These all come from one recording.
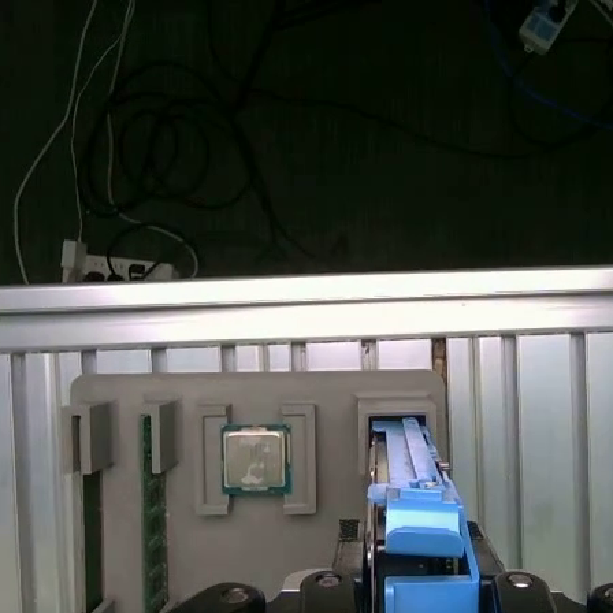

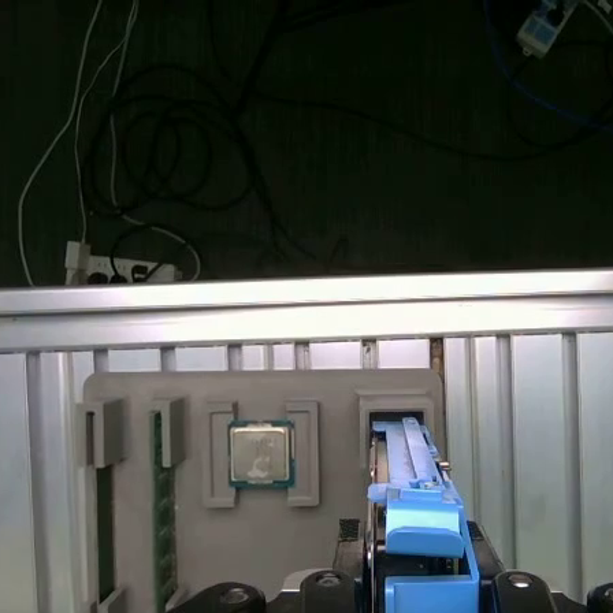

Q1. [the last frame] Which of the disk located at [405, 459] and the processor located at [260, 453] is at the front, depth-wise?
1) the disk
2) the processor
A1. 1) the disk

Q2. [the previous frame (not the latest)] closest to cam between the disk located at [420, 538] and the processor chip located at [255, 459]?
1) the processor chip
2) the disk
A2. 2) the disk

